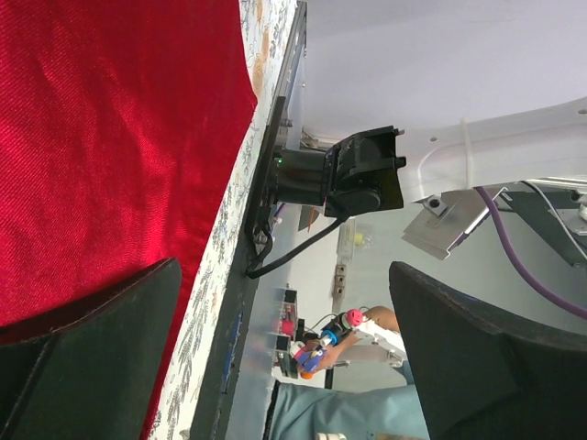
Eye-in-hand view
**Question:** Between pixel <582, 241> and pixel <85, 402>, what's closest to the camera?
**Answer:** pixel <85, 402>

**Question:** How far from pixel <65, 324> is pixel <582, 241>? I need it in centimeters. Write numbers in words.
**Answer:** eighty-three centimetres

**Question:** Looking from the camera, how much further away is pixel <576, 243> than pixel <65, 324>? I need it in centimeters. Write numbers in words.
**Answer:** fifty-six centimetres

